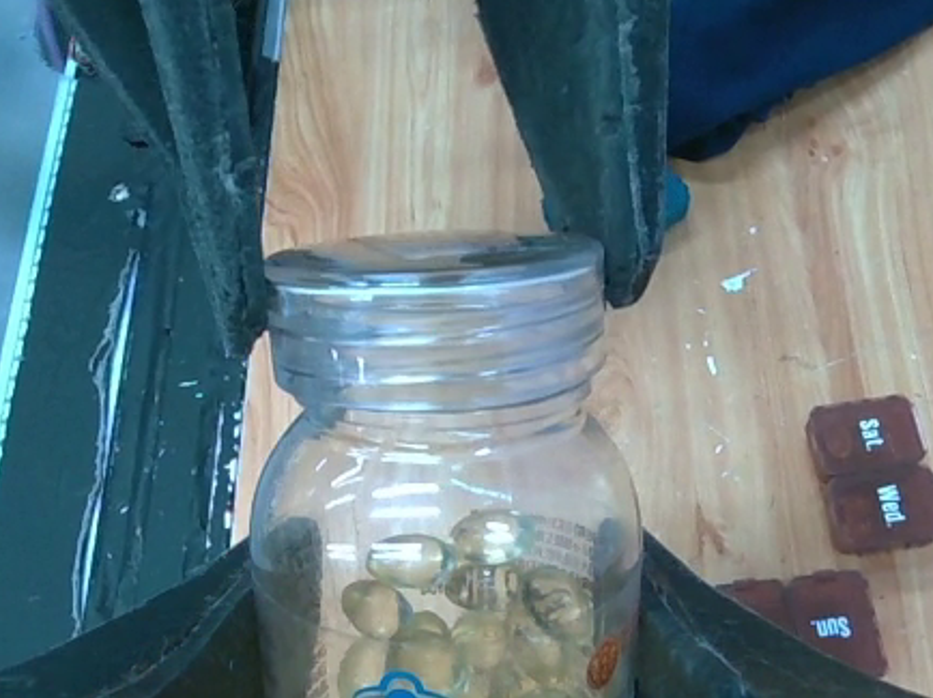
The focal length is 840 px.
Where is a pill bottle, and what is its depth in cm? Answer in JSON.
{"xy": [446, 544], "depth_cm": 8.7}
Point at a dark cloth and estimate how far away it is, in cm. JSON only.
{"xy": [785, 3], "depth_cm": 36.1}
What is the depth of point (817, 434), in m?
0.323
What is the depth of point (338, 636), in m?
0.091
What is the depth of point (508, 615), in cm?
8.9
